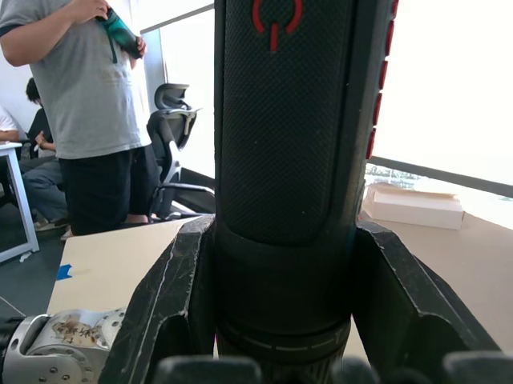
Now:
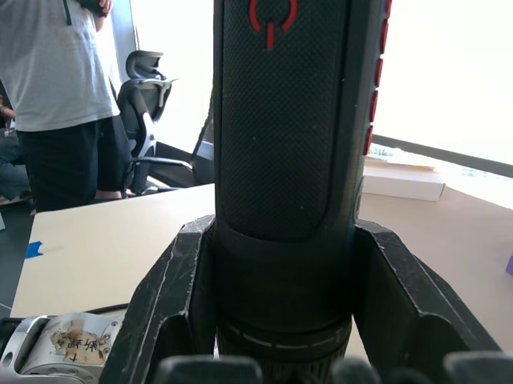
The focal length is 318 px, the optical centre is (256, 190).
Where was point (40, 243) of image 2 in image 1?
[70, 266]
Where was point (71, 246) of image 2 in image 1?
[97, 269]
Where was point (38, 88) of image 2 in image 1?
[75, 120]
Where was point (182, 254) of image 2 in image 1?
on the gripper
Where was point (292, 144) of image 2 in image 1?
moved
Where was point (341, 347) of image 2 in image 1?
on the gripper
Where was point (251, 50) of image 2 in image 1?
on the gripper
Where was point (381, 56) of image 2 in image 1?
on the gripper
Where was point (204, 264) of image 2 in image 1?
on the gripper
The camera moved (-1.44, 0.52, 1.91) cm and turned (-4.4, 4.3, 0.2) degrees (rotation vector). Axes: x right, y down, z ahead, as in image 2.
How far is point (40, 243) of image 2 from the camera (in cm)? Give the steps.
Match in image 1: (70, 266)
Lens distortion: small
Corrected for the turn = (70, 266) rotated by (4.4, -4.3, -0.2) degrees = (40, 244)
Disparity in y = 244 - 243 = 1 px, too small to triangulate
Estimated depth: about 46.8 cm
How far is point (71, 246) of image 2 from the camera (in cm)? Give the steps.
Match in image 1: (97, 269)
Lens distortion: small
Corrected for the turn = (97, 269) rotated by (4.4, -4.3, -0.2) degrees = (69, 247)
Disparity in x = 69 - 71 = -2 px, too small to triangulate
Estimated depth: about 46.3 cm
